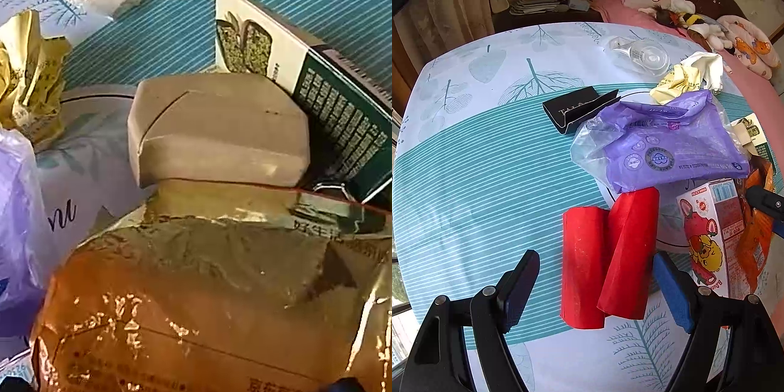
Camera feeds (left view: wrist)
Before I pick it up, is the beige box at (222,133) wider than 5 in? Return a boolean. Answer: false
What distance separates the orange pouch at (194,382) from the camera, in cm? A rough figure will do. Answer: around 11 cm
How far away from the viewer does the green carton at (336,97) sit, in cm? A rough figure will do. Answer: around 13 cm
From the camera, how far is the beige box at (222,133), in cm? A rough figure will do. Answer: around 14 cm
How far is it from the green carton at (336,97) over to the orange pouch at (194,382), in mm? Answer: around 98 mm
